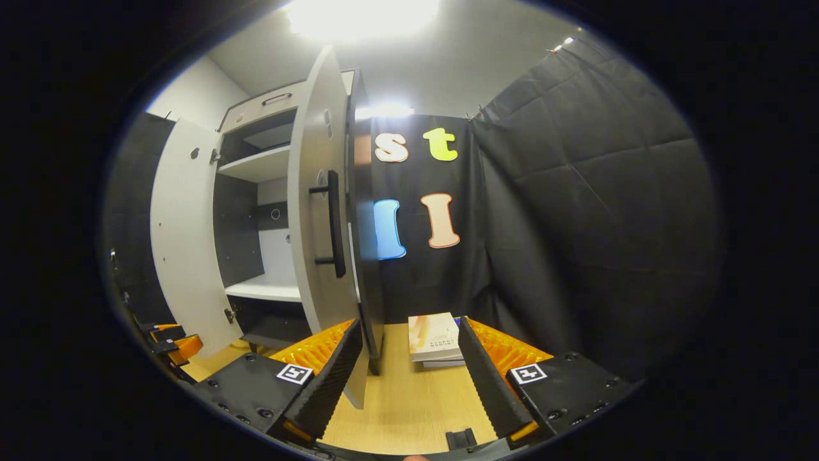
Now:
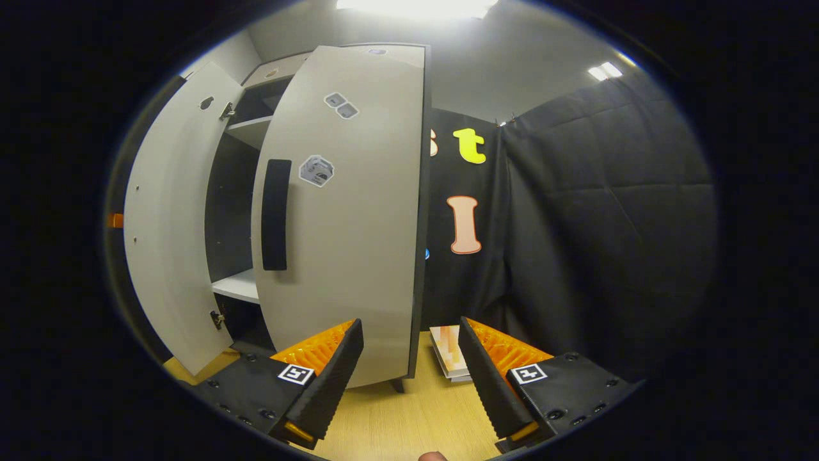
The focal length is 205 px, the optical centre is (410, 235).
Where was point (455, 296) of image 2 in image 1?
[439, 287]
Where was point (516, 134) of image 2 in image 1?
[483, 126]
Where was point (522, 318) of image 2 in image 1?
[510, 306]
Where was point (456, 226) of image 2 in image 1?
[432, 222]
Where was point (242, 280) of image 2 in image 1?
[254, 284]
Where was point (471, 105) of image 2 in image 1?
[443, 105]
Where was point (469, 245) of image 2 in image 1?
[446, 239]
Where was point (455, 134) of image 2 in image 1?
[425, 136]
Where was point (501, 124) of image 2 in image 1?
[471, 118]
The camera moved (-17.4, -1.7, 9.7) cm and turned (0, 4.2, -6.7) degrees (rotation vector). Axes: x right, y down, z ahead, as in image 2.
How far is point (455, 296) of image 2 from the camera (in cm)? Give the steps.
Same point in image 1: (439, 287)
Lens distortion: too large to triangulate
Depth by eye ≈ 99.5 cm
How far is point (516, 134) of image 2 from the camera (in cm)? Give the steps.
Same point in image 1: (483, 126)
Lens distortion: too large to triangulate
Depth by eye ≈ 96.6 cm
